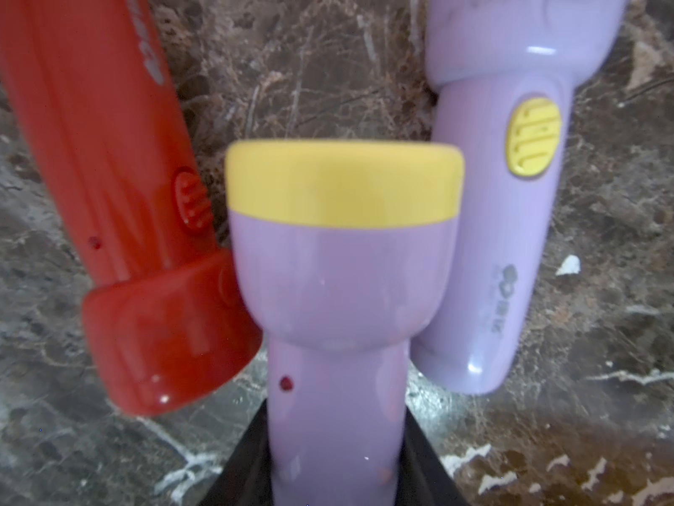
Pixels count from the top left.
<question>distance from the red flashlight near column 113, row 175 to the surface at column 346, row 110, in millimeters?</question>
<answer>Straight line: 73 mm.</answer>
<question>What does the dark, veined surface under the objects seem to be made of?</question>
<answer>Marble or similar stone</answer>
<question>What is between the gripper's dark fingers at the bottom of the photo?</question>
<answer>A lilac flashlight with a yellow rim</answer>
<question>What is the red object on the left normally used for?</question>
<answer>It is a flashlight, used to shine light in dark places.</answer>
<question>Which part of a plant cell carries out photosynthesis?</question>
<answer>The chloroplast</answer>
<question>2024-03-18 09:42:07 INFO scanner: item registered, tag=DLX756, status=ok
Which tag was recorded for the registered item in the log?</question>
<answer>The log recorded the tag DLX756.</answer>
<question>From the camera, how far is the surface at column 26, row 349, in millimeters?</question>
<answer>Looks like 111 mm.</answer>
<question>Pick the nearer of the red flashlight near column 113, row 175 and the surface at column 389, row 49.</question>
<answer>It looks like the red flashlight near column 113, row 175 is nearer.</answer>
